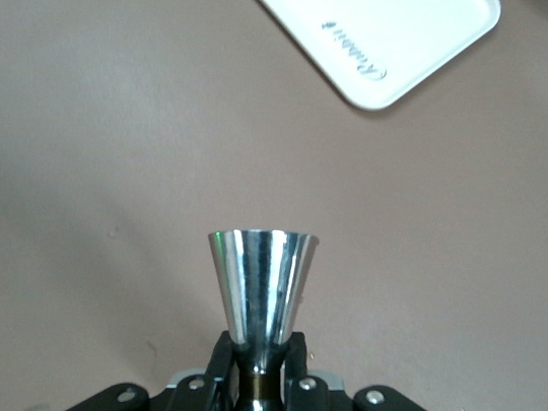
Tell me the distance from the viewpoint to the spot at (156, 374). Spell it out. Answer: three hundred thirty-seven millimetres
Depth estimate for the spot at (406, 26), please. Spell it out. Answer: four hundred thirty-seven millimetres
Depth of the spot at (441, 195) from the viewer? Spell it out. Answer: three hundred ninety-three millimetres
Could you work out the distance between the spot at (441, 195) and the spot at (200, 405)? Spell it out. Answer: three hundred fifty millimetres
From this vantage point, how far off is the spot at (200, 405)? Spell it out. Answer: one hundred six millimetres
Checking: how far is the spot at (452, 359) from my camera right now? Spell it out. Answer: three hundred fifty-four millimetres
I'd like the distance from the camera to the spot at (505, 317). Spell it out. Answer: three hundred sixty-six millimetres
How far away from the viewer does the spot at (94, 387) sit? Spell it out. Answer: three hundred thirty-one millimetres
